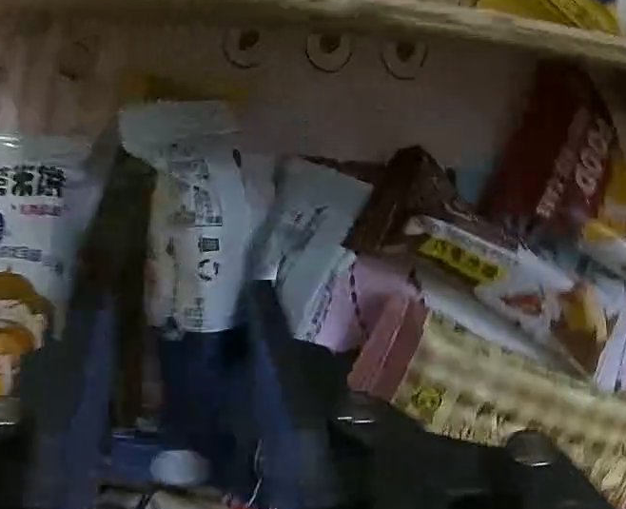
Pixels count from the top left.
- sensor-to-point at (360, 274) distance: 6 inches
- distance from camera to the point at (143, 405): 5 inches
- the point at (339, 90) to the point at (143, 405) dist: 4 inches
